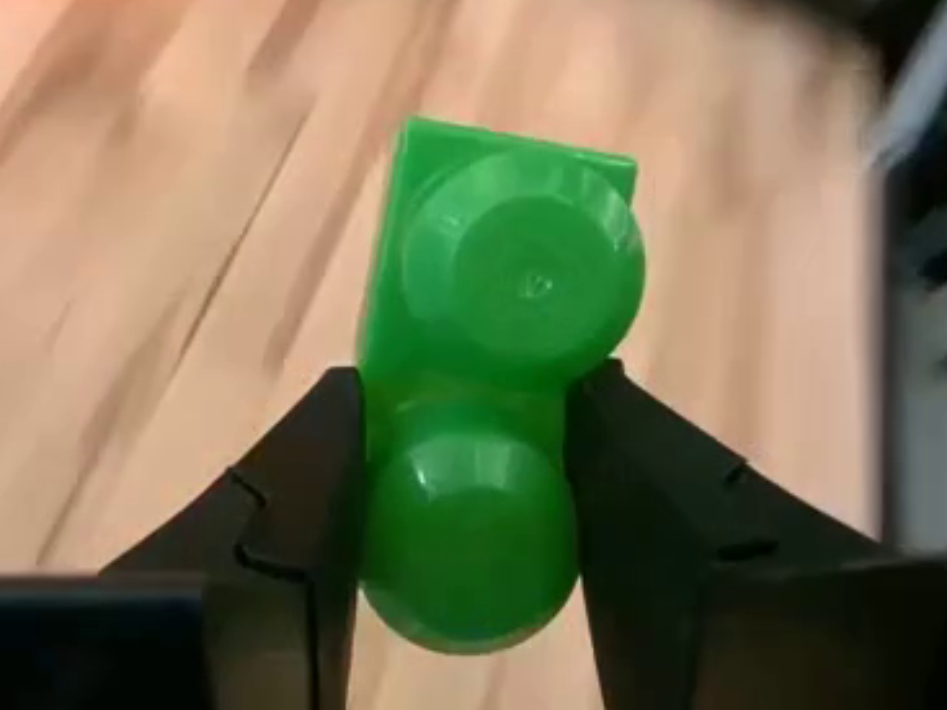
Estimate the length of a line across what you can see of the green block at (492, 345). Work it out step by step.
True size ≈ 5.8 cm
Edge pixels: (432, 645), (535, 139)
Size in pixels = √((535 − 432)² + (645 − 139)²) = 516 px
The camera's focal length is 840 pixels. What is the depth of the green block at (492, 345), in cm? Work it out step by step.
Depth = focal length × true size ÷ size in pixels = 840 × 5.8 ÷ 516 = 9.4 cm
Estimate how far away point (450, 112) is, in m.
0.499
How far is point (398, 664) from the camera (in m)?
0.344
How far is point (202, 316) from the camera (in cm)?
39.4
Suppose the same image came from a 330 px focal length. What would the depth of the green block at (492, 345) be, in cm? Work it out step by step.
Depth = focal length × true size ÷ size in pixels = 330 × 5.8 ÷ 516 = 3.7 cm
